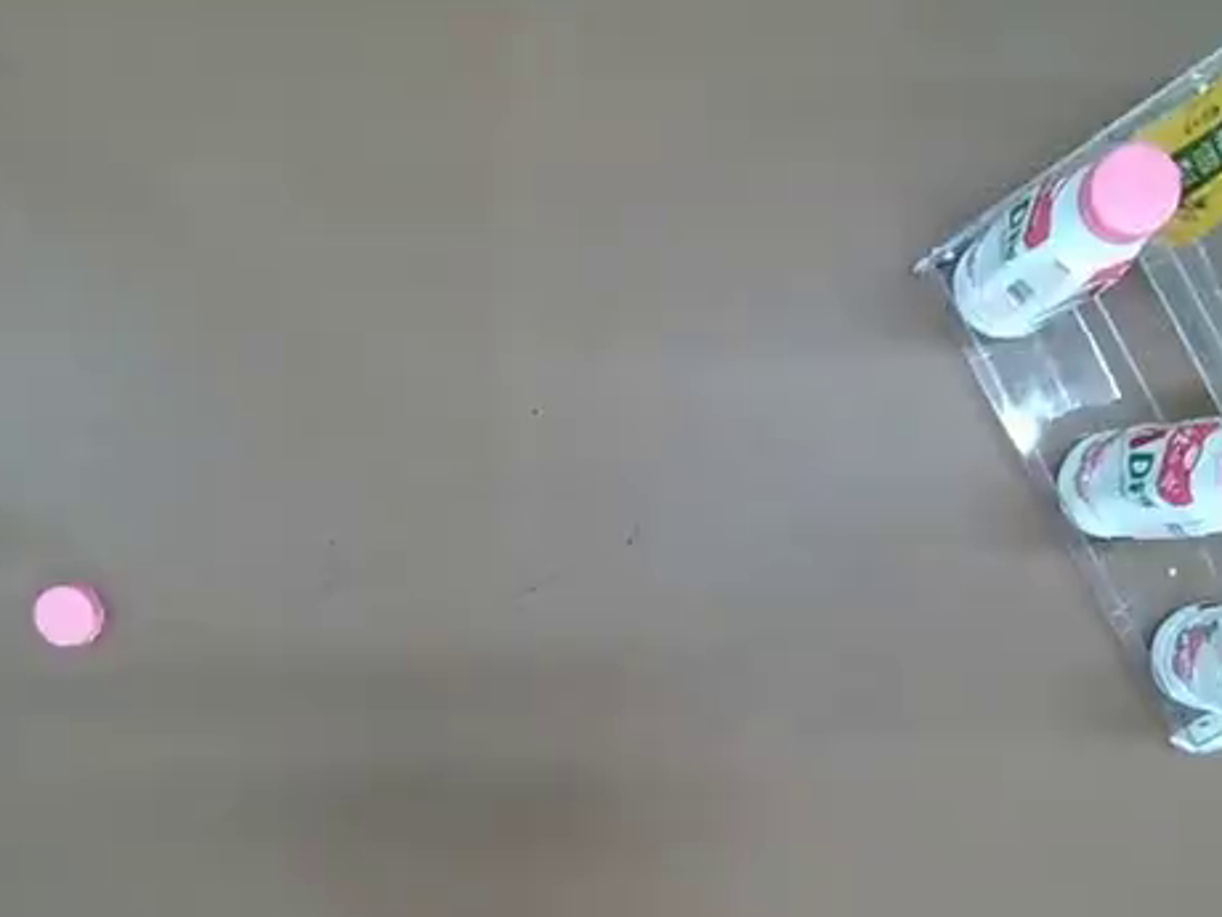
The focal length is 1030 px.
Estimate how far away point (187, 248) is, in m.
0.645
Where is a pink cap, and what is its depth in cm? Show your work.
Location: (1130, 195)
Opposite edges: (1097, 161), (1163, 227)
Size in pixels = sqrt((1163 - 1097)^2 + (227 - 161)^2) = 93 px
Physical size ≈ 4.0 cm
Depth = focal length * physical size / size in pixels = 1030 * 4.0 / 93 = 44.3 cm
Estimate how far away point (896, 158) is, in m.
0.632
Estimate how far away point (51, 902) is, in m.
0.680
